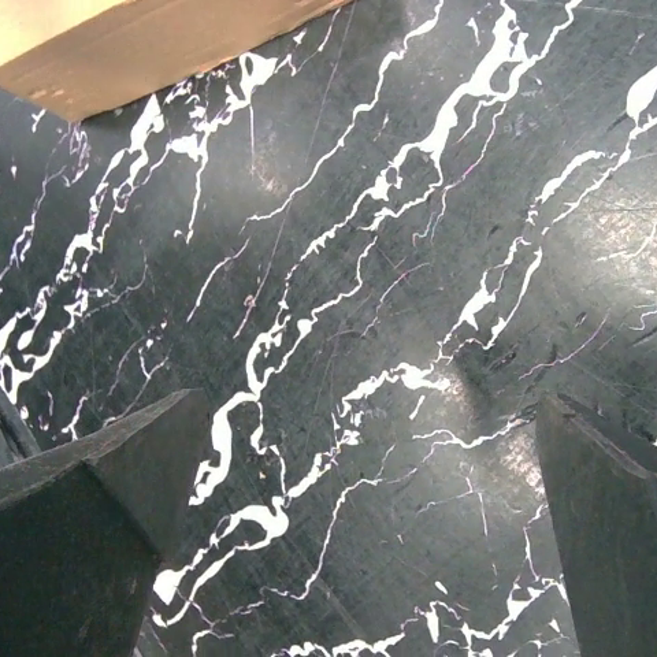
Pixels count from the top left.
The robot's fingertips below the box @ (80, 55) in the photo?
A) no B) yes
B

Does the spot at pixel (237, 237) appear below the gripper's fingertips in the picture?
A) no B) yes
A

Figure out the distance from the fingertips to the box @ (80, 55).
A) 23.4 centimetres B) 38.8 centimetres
A

